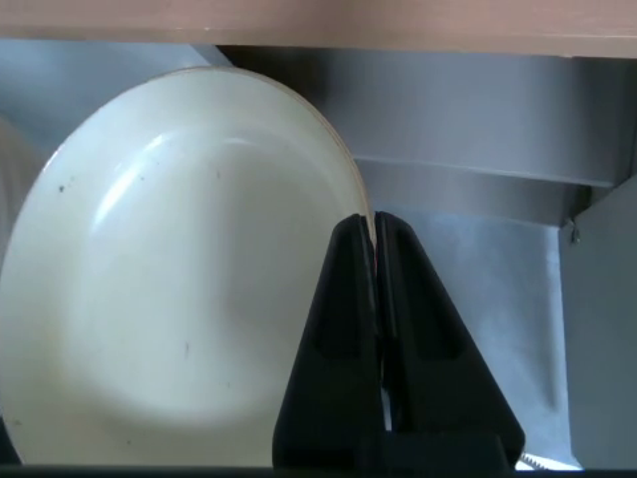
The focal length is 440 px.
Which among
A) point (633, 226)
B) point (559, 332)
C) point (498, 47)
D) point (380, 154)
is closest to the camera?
point (498, 47)

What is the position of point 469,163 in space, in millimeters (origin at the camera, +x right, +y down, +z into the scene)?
(201, -100, 565)

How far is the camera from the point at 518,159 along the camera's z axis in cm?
54.7

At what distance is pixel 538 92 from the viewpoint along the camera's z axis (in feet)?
1.785

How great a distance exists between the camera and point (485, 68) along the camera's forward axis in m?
0.570

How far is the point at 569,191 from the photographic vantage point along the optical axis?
2.472 ft

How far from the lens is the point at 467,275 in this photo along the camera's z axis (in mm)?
914

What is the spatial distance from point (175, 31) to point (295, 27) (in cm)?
8.0

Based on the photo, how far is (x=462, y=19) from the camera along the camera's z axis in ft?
0.728

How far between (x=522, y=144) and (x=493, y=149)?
3.7cm

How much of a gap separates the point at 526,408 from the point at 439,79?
690 mm

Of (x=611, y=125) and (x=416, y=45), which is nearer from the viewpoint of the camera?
(x=416, y=45)

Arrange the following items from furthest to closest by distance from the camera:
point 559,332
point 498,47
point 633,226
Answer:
point 559,332 → point 633,226 → point 498,47

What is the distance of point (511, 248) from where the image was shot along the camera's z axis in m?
0.879

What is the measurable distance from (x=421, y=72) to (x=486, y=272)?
1.581 ft

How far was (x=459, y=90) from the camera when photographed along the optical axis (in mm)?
576

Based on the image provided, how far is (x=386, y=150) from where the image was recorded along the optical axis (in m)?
0.603

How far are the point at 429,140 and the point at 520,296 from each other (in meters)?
0.472

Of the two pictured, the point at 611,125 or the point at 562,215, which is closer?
the point at 611,125

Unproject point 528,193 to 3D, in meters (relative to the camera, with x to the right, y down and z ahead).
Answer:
(0.397, -0.086, 0.792)

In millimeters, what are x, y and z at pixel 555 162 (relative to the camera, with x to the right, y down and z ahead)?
(302, -97, 532)

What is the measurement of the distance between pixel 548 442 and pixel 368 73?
0.801m

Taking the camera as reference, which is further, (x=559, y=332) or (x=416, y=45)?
(x=559, y=332)
